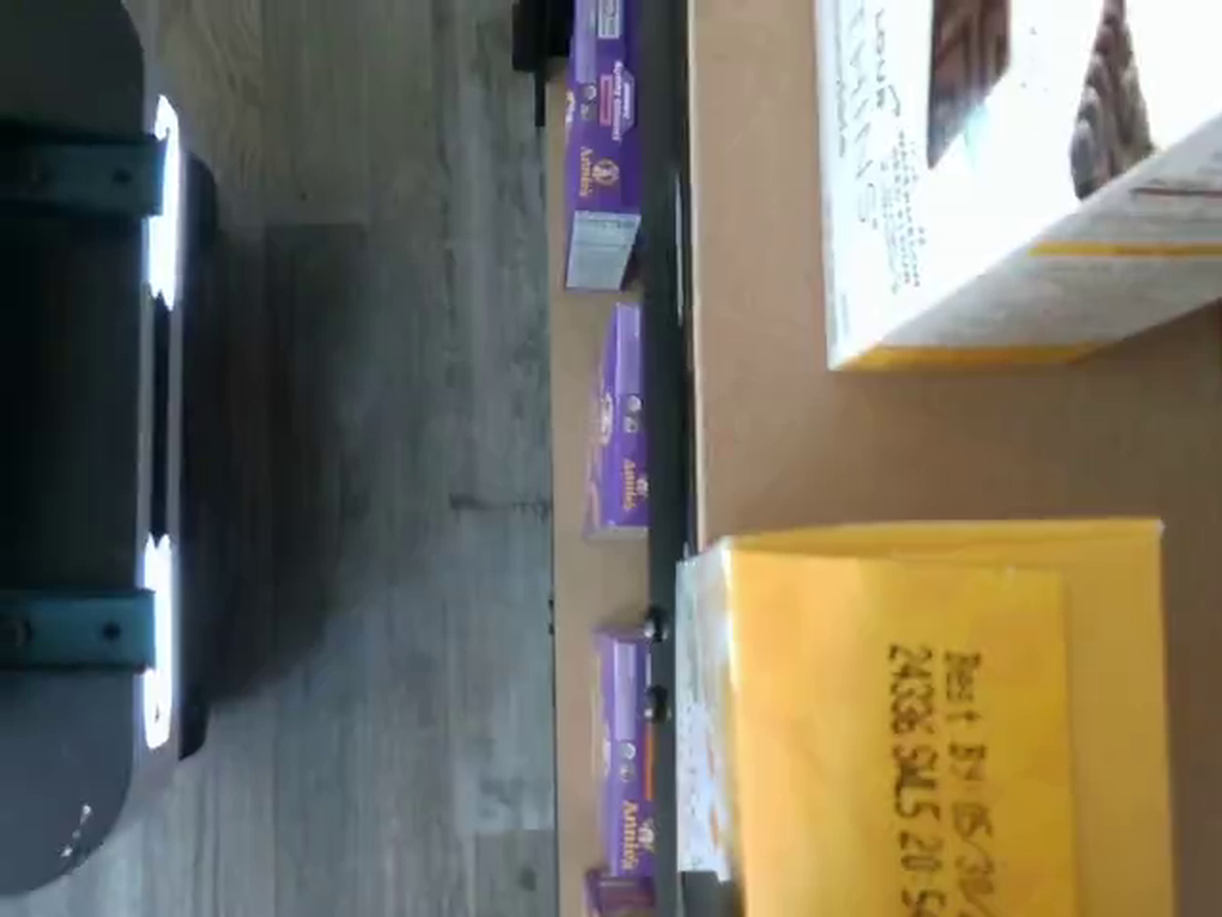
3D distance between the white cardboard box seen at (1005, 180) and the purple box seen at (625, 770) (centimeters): 57.2
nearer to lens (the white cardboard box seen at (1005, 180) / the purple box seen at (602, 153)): white cardboard box
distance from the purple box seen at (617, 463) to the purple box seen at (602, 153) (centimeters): 19.5
